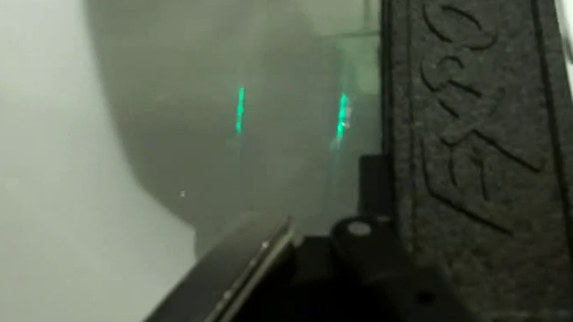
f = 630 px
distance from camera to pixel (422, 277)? 9.9 cm
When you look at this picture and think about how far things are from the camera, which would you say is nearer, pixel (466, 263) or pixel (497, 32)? pixel (466, 263)
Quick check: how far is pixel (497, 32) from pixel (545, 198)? 4.9 cm
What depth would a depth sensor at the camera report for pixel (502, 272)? 13.8 cm
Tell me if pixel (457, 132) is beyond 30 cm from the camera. no
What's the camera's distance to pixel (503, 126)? 15.2 cm
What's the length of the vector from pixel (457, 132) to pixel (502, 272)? 3.6 cm
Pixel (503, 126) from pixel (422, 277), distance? 6.8 cm
